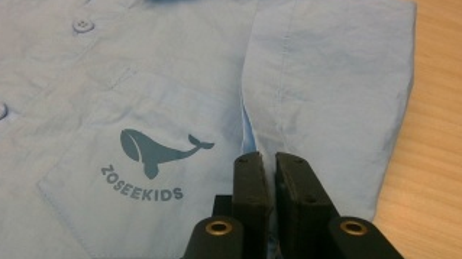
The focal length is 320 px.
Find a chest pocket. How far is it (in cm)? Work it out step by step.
Position in the image: (132, 183)
Edge pixels: (87, 250), (202, 94)
Apparent span = sqrt((202 - 87)^2 + (250 - 94)^2) = 194 px
Real span: about 9.5 cm
Distance from the camera = focal length * real span / apparent span = 320 * 9.5 / 194 = 15.7 cm
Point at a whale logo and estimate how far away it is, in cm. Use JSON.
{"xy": [144, 149], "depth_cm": 15.4}
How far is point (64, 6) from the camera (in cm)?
20.4
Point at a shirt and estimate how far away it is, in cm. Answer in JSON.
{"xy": [113, 86], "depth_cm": 17.0}
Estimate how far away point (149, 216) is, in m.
0.140
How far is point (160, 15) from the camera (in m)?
0.200
